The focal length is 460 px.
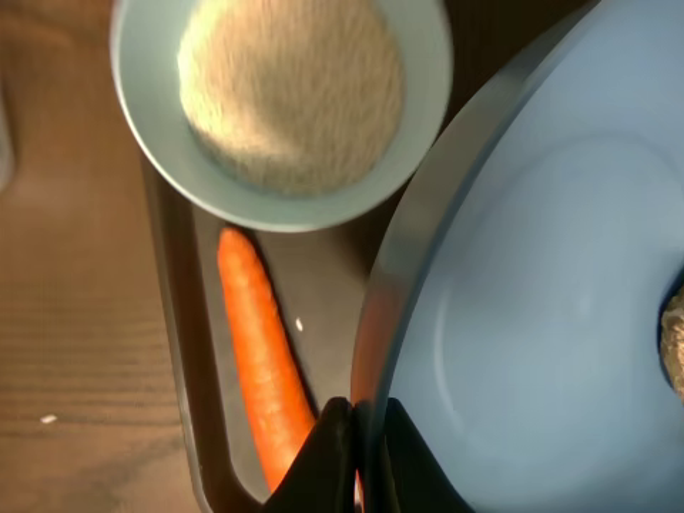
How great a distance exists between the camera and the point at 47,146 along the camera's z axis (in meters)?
0.212

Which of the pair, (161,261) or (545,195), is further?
(161,261)

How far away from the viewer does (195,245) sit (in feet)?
0.716

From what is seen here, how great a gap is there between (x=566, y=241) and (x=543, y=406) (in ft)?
0.182

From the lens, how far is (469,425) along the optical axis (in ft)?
0.449

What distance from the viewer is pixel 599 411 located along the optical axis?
0.516 ft

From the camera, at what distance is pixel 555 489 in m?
0.153

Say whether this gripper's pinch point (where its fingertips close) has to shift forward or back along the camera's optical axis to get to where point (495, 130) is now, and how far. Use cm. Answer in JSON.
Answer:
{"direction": "back", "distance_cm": 1.9}

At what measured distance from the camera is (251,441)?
0.228m

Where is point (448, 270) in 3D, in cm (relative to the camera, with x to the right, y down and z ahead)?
(2.8, 0.4, 12.0)

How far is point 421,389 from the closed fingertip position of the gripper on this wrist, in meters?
0.035

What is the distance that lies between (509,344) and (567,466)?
56mm

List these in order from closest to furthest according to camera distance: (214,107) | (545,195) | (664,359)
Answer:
(545,195)
(664,359)
(214,107)

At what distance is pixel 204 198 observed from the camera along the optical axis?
0.172 metres

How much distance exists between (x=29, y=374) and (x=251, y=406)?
0.108 m

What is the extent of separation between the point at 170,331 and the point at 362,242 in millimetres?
97

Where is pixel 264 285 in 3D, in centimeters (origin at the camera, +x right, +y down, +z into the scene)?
(-3.4, 1.3, 20.7)

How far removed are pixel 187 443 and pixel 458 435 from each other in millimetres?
136

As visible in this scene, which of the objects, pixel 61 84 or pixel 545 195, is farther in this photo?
pixel 61 84

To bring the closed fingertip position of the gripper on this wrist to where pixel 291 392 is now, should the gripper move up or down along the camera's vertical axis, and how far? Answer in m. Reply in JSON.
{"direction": "down", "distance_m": 0.026}

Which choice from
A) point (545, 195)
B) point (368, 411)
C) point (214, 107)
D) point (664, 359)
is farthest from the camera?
point (214, 107)

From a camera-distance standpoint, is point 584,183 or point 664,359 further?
point 664,359

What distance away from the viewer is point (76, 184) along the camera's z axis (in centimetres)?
21.4

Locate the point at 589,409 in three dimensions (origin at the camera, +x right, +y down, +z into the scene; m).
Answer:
(0.086, 0.053, 0.156)

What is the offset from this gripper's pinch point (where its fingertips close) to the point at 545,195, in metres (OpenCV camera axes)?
(0.053, -0.051, 0.032)

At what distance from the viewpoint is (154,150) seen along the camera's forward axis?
16.7 centimetres

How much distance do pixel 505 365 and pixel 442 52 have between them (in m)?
0.114
